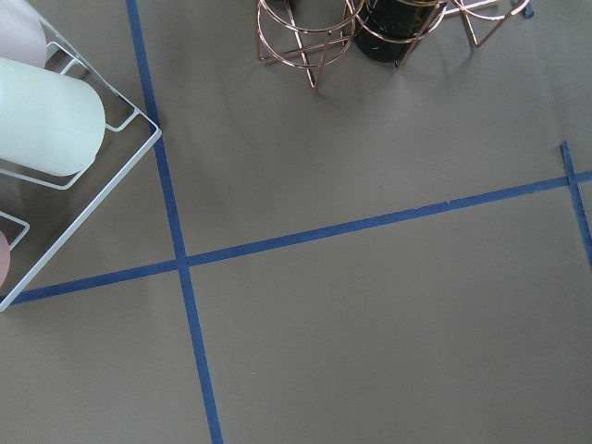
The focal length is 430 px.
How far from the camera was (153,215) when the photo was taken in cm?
40.8

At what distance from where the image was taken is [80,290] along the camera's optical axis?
0.399 meters

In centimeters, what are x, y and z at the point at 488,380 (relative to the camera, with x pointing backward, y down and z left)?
(-41.6, 15.1, -18.6)

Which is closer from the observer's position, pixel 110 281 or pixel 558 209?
pixel 110 281

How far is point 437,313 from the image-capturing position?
417 mm

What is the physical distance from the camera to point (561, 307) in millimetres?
425

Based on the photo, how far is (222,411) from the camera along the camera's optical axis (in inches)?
15.71

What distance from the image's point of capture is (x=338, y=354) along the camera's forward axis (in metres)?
0.409

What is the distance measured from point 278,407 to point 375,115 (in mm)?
296

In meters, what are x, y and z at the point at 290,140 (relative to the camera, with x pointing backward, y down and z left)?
(-0.421, -0.083, 0.005)

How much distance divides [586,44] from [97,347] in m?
0.575

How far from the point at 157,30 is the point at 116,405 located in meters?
0.359

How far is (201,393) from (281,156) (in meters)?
0.236

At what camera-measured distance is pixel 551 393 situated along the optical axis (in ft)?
1.372

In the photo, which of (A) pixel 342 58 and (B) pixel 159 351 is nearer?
(B) pixel 159 351

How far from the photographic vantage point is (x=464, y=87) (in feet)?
1.428

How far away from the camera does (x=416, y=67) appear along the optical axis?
0.434 metres

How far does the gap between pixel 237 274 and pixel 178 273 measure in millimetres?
55

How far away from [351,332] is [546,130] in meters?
0.284

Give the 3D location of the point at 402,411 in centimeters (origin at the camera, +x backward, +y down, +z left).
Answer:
(-40.9, 17.7, -10.1)
